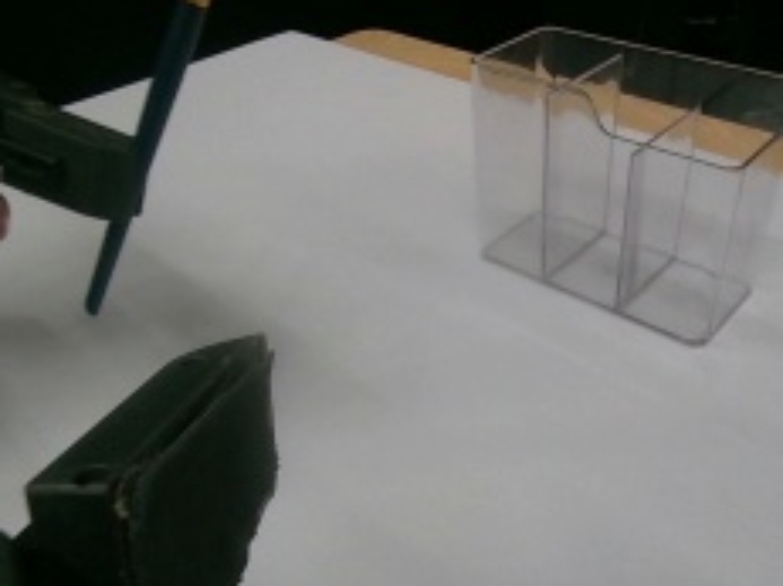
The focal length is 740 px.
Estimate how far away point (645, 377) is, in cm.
31.1
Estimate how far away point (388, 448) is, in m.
0.284
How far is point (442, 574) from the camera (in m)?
0.241
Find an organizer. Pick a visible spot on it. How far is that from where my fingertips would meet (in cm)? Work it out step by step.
Where the fingertips would meet: pixel (541, 388), depth ≈ 11.2 cm
Organizer: pixel (666, 221), depth ≈ 29.8 cm
Forward = object depth − fingertip depth = 29.8 − 11.2 = 18.6 cm
Right of the fingertips ≈ 6.5 cm
Down from the fingertips ≈ -5.6 cm
Total distance = √(forward² + right² + down²) = √(18.6² + 6.5² + (-5.6)²) = 20.5 cm
